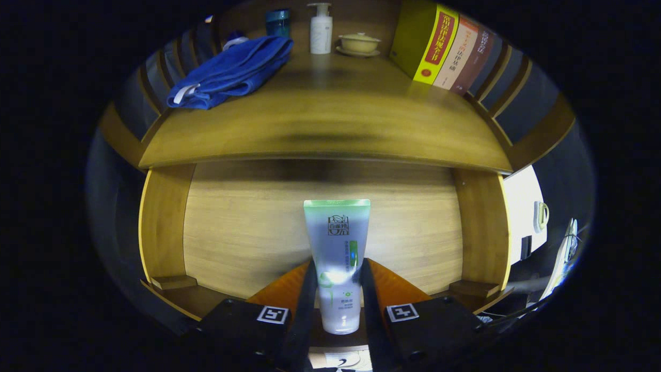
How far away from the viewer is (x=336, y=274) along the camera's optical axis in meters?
0.11

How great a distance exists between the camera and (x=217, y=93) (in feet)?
0.51

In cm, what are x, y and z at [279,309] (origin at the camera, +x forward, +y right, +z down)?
(5.6, -2.4, 6.2)

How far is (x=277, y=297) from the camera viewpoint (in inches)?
2.89

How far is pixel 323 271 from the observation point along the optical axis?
0.366ft

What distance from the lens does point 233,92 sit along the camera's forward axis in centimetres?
16.1

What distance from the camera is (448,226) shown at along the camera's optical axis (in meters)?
0.20

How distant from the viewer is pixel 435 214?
205 mm

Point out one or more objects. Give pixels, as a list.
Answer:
- lidded yellow bowl [359,43]
- teal cup [278,21]
- pale squeeze tube [337,247]
- open wooden drawer [244,226]
- white pump bottle [321,28]
- folded blue towel [233,71]

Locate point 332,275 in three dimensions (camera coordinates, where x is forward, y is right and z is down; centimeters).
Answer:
(11.0, 0.1, 7.4)

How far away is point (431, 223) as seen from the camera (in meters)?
0.20
